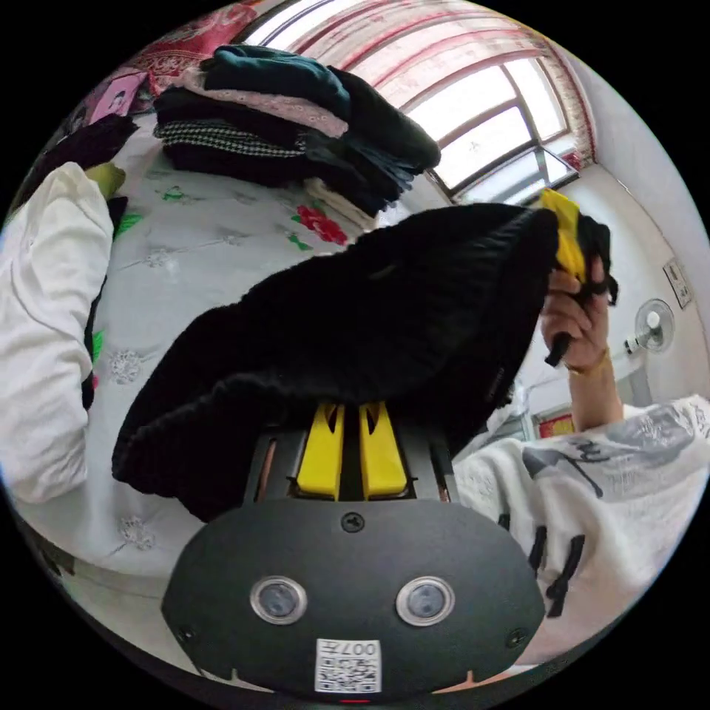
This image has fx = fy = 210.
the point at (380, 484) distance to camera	61 millimeters
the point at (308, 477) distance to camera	62 millimeters
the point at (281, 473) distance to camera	63 millimeters
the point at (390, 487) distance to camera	61 millimeters
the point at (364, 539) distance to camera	41 millimeters
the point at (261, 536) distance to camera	39 millimeters
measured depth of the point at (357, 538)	41 millimeters
